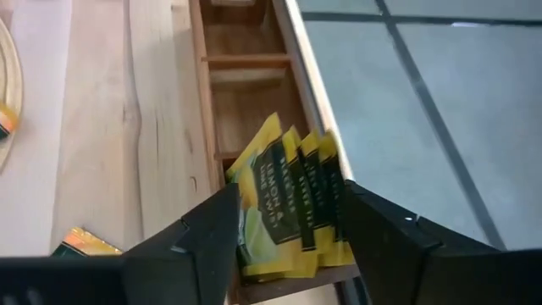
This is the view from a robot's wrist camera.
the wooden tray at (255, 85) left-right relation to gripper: left
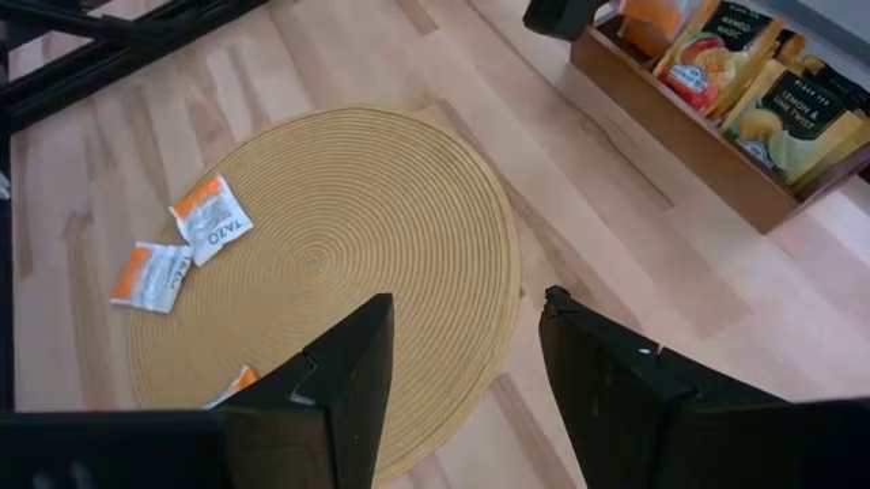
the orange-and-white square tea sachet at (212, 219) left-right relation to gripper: left
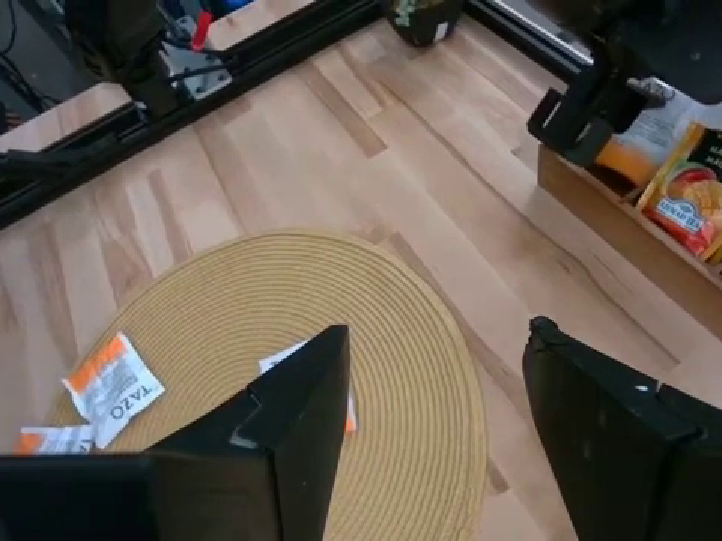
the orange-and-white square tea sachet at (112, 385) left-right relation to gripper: left
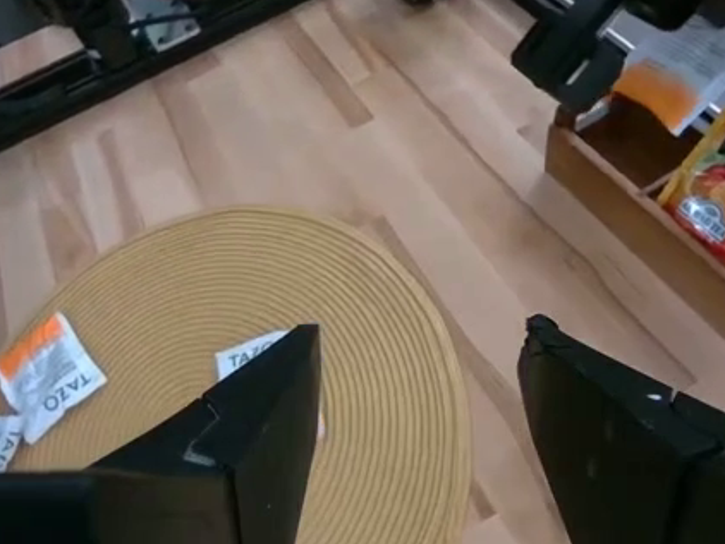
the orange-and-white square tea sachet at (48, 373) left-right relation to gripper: left
